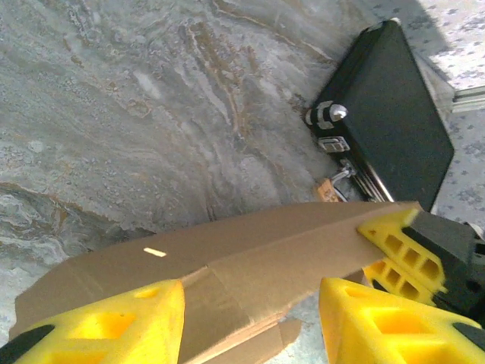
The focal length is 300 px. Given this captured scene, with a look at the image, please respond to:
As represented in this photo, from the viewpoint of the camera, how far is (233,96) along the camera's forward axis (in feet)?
1.17

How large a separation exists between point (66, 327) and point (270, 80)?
1.206 feet

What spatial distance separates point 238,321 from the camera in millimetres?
125

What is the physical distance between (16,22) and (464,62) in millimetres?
763

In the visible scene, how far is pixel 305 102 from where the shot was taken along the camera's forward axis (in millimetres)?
423

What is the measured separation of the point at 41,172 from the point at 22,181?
0.01 m

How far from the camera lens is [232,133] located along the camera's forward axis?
0.36 m

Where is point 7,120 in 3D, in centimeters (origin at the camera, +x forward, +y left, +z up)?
(24.0, 18.9, 4.9)

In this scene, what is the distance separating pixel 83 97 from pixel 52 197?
0.09 m

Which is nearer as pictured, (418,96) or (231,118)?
(231,118)

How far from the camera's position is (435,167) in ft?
1.68

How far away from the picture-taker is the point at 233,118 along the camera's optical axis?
35.8 centimetres

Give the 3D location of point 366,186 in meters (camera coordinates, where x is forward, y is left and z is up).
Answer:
(0.458, -0.191, -0.007)

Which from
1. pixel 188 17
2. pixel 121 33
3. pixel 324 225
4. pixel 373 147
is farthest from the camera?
pixel 373 147

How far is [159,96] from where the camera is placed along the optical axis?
12.08 inches

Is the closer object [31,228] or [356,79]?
[31,228]

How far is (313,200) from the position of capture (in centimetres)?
44.0
